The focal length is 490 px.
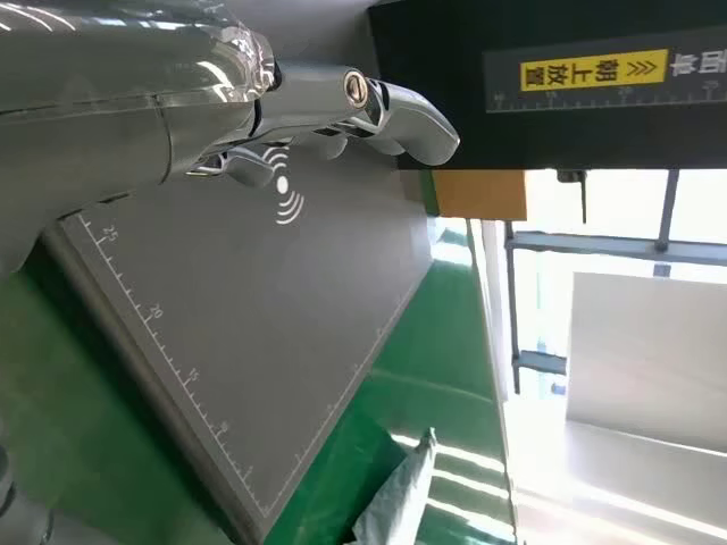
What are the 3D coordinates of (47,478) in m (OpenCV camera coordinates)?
(-0.152, 0.099, 0.224)

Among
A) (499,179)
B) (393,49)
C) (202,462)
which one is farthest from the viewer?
(499,179)

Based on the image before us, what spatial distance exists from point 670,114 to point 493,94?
113 millimetres

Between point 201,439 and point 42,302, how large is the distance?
11.4 centimetres

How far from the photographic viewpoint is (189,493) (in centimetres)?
30.4

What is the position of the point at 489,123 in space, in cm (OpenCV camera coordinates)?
(9.5, -11.4, 38.1)

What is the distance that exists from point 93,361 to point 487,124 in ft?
1.03

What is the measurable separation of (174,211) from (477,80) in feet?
0.81

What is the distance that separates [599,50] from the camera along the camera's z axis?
0.32m

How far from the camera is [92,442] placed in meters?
0.24

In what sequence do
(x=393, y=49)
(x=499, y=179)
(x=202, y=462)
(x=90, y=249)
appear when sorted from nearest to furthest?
(x=90, y=249)
(x=202, y=462)
(x=393, y=49)
(x=499, y=179)

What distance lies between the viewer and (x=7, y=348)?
20.1cm

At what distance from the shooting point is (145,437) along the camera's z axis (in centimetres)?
27.1

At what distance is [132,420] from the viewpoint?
26.1 cm

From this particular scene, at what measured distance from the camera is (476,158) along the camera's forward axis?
0.40 metres

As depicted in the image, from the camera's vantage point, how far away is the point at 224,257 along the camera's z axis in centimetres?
26.9

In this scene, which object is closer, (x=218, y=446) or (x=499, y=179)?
(x=218, y=446)

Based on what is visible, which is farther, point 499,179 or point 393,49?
point 499,179

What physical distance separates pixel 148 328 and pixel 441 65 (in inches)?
11.19

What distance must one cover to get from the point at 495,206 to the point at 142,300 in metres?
0.43

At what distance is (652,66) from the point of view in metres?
0.31

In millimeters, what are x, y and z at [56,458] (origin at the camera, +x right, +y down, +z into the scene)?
(-150, 91, 227)

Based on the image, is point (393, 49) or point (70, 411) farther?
point (393, 49)
